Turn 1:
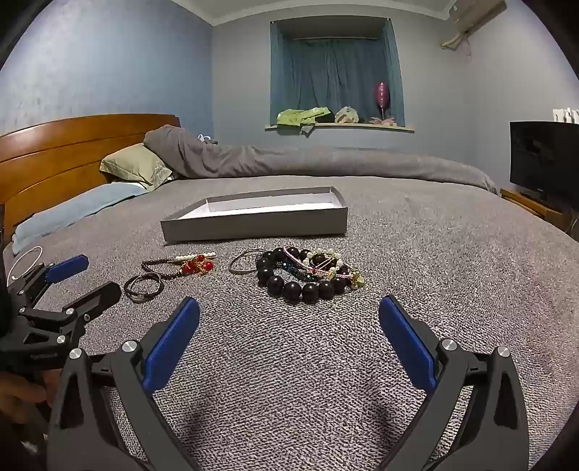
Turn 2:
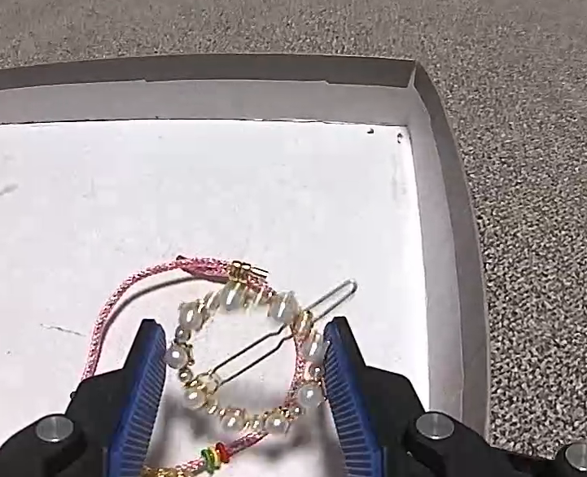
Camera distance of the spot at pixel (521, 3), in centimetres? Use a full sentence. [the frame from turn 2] The depth of the spot at pixel (521, 3) is 36.8 centimetres.
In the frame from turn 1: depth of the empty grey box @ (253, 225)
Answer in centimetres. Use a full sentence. The camera sees the empty grey box @ (253, 225) at a depth of 30.5 centimetres.
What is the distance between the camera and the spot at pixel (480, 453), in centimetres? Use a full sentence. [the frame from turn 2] The z-distance from the camera to the spot at pixel (480, 453) is 7.5 centimetres.
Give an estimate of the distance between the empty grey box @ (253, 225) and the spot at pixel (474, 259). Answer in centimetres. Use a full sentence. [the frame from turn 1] The estimated distance from the spot at pixel (474, 259) to the empty grey box @ (253, 225) is 29.3 centimetres.
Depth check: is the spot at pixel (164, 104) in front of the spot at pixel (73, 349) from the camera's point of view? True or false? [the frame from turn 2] False.
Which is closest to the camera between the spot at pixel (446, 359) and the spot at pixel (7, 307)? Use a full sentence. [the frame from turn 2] Of the two, the spot at pixel (446, 359) and the spot at pixel (7, 307), the one nearest the camera is the spot at pixel (446, 359).
